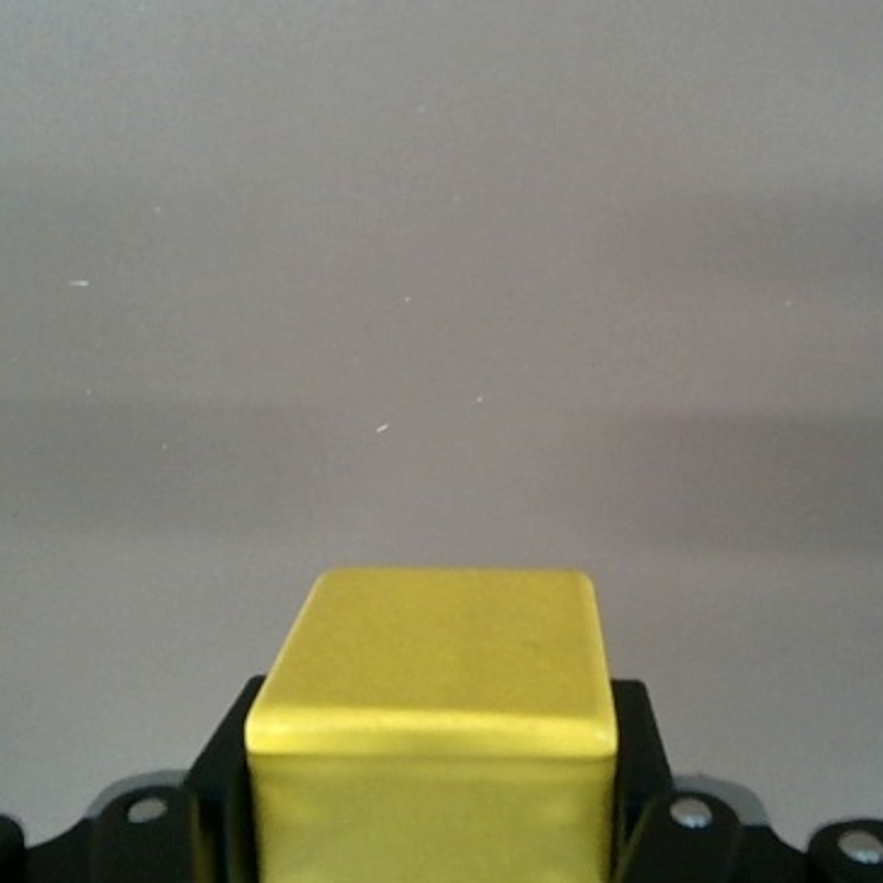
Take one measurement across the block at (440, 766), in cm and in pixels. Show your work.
Actual size: about 4.9 cm
Opposite edges: (250, 766), (615, 766)
Size in pixels = 615 - 250 = 365 px
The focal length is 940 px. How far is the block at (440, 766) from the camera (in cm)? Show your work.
Depth = focal length * actual size / size in pixels = 940 * 4.9 / 365 = 12.6 cm
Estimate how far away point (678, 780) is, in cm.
12.5
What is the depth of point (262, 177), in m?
0.329
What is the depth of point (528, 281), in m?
0.338
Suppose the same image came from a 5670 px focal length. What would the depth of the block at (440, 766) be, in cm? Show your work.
Depth = focal length * actual size / size in pixels = 5670 * 4.9 / 365 = 76.1 cm
